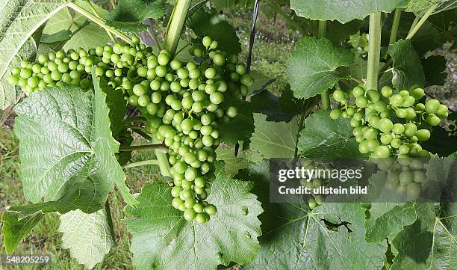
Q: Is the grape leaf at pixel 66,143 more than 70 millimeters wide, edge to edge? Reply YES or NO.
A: YES
